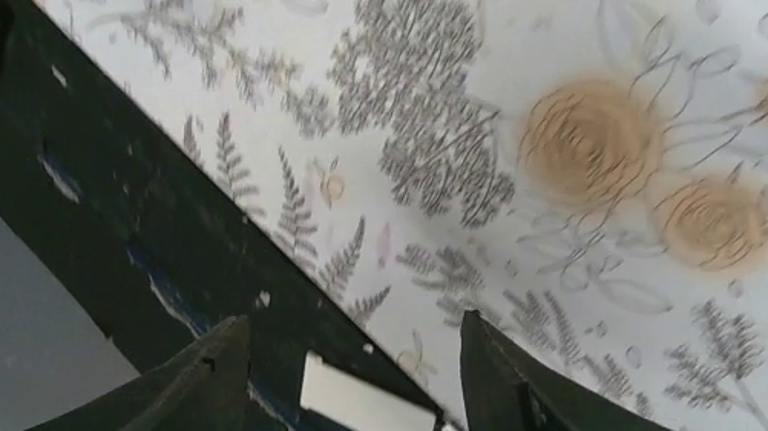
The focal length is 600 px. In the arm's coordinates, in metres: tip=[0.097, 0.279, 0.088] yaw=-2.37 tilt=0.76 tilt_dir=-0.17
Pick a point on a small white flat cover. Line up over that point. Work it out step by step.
Small white flat cover: pixel (365, 414)
Going straight down, the gripper lands at: (461, 256)
Error right in the image ≈ -0.039 m
Error up in the image ≈ -0.075 m
Image right, in the arm's axes = (cos(yaw), sin(yaw)) = (cos(-2.37), sin(-2.37)) = (-0.717, -0.697)
Image up, in the arm's axes = (-sin(yaw), cos(yaw)) = (0.697, -0.717)
Move = error right × image right + error up × image up = -0.039 × (-0.717, -0.697) + (-0.075) × (0.697, -0.717) = (-0.024, 0.081) m
Goal = tip + move = (0.097, 0.279) + (-0.024, 0.081) = (0.073, 0.360) m
Length of the move = √((-0.024)² + 0.081²) = 0.084 m
Lined up to begin with (within 0.02 m)? 0.084 ≥ 0.02, so no
